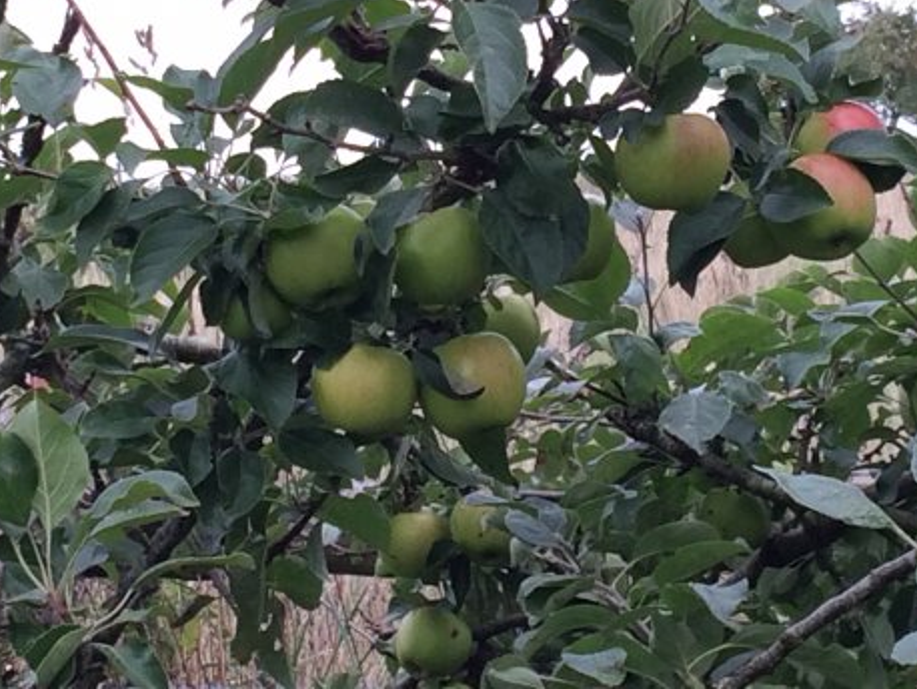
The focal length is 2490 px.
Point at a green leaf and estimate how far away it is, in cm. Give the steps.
Position in the image: (831, 499)
Opposite edges: (759, 467), (891, 523)
Apparent size = √((891 - 759)² + (523 - 467)²) = 143 px
Physical size ≈ 6.8 cm
Depth = focal length · physical size / apparent size = 2490 · 6.8 / 143 = 118.4 cm
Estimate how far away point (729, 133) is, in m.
1.444
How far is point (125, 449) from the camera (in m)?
1.611
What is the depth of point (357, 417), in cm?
143.9
